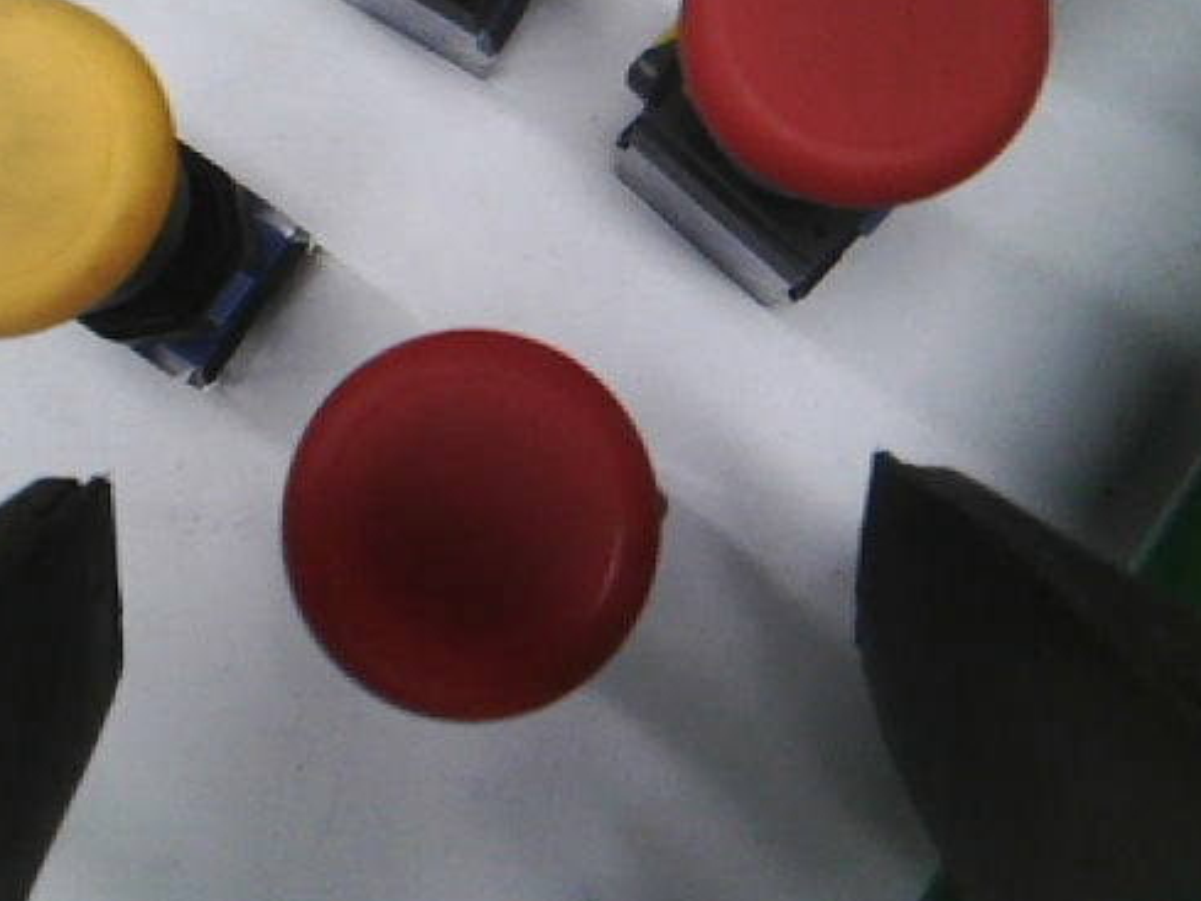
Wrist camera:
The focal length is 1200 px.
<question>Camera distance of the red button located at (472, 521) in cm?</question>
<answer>Roughly 11.9 centimetres</answer>
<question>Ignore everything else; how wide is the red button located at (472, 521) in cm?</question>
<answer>Roughly 3.8 centimetres</answer>
